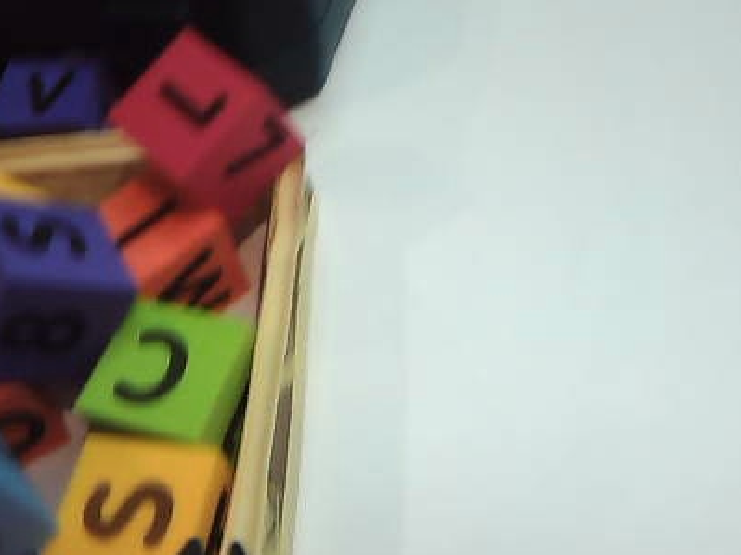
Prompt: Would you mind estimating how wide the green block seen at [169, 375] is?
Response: Best guess: 5.5 centimeters.

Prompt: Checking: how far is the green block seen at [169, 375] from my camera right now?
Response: Close to 30.4 centimeters.

